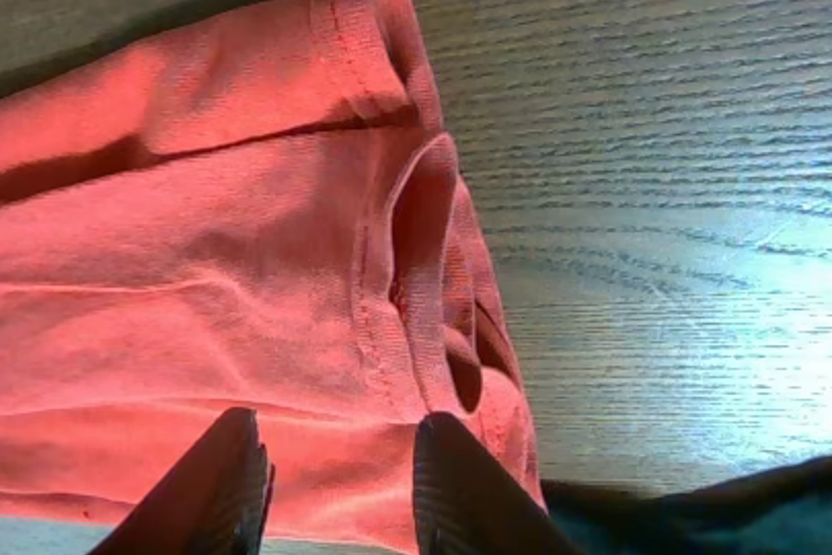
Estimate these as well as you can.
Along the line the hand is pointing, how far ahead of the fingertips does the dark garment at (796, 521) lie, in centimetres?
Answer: ~5 cm
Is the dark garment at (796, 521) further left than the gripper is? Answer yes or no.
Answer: no
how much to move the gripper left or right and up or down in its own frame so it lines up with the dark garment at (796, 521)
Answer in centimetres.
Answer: 12 cm to the right and 8 cm down
